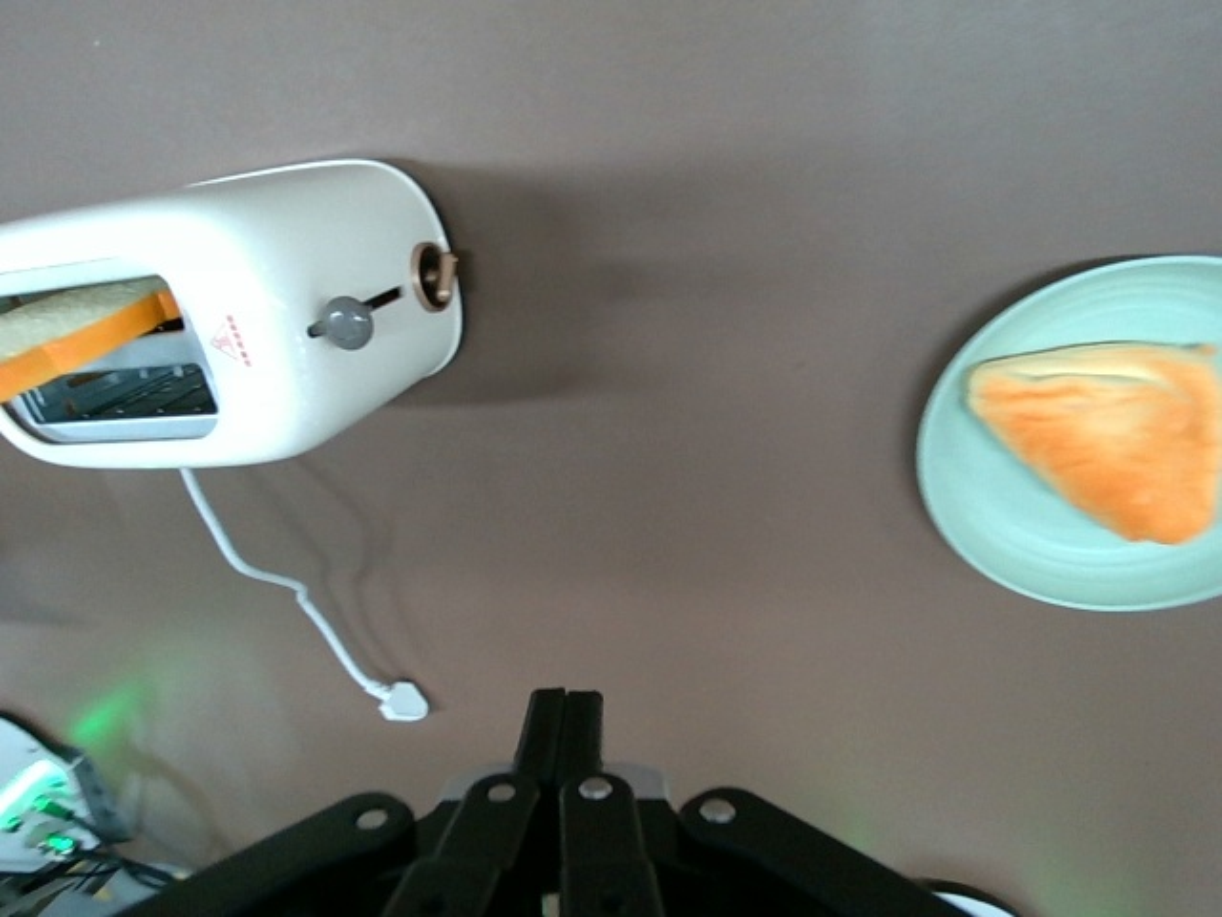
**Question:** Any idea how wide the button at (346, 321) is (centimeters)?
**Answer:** 2.3 cm

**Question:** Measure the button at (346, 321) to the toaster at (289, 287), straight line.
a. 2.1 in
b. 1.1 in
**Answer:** b

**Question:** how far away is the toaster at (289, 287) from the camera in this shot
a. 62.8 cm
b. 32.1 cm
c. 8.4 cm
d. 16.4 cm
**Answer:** b

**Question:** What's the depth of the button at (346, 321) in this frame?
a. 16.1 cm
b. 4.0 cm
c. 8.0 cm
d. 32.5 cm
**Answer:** d

